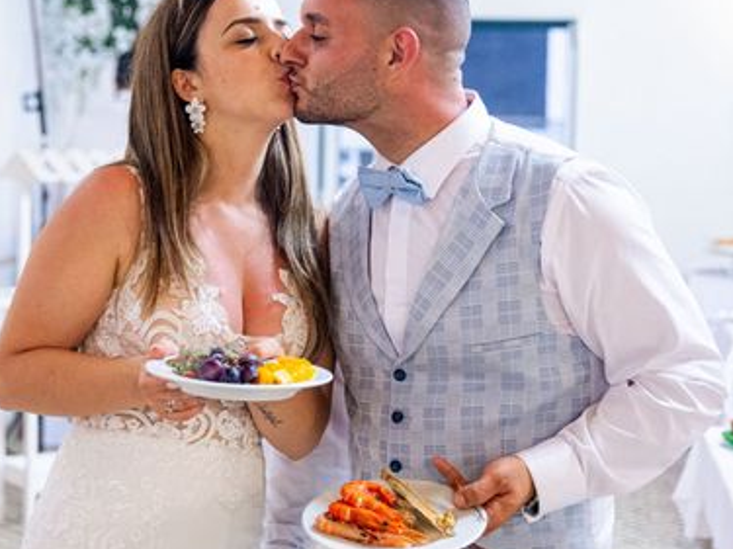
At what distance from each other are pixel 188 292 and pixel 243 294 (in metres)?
0.12

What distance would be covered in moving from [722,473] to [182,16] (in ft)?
4.87

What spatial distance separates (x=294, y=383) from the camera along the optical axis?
6.14 feet

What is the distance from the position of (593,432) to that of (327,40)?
0.65 m

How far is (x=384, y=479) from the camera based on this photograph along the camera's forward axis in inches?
77.3

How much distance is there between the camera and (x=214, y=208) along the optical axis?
2293 mm

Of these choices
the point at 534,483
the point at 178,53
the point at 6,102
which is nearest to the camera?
the point at 534,483

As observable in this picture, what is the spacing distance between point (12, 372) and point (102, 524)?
262 millimetres

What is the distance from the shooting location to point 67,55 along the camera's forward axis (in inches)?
314

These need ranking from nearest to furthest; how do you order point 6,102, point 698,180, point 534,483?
1. point 534,483
2. point 6,102
3. point 698,180

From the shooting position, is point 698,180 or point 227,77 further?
point 698,180

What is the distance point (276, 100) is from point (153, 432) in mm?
529

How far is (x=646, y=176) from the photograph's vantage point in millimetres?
8846

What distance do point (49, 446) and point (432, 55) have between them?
519cm

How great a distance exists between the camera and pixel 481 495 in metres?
1.87

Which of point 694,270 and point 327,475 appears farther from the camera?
point 694,270

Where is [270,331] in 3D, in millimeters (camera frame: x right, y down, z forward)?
(-145, 86, 2234)

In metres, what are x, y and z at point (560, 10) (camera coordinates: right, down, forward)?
(1.15, -1.57, 8.84)

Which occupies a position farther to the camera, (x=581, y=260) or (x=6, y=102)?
(x=6, y=102)

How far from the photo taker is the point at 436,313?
1.98m

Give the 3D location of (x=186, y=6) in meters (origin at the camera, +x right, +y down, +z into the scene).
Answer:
(-0.27, -0.41, 2.24)

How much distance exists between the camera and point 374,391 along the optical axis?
2.08 metres

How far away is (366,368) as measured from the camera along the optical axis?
6.85 ft
